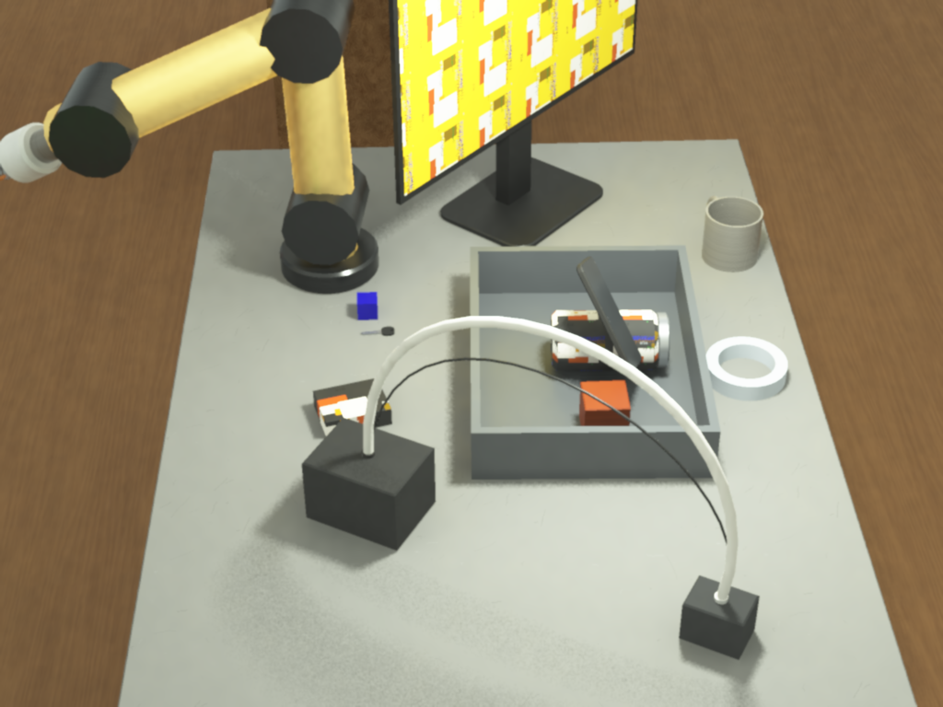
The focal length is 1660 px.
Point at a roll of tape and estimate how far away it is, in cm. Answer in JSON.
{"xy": [749, 352], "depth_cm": 222.8}
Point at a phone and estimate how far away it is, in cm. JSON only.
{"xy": [608, 312], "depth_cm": 210.3}
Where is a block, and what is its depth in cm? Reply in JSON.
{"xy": [367, 306], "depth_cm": 229.3}
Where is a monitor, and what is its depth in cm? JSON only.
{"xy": [494, 96], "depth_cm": 235.7}
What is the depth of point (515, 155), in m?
2.480
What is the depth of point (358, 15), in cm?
346.7
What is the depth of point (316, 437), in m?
2.110
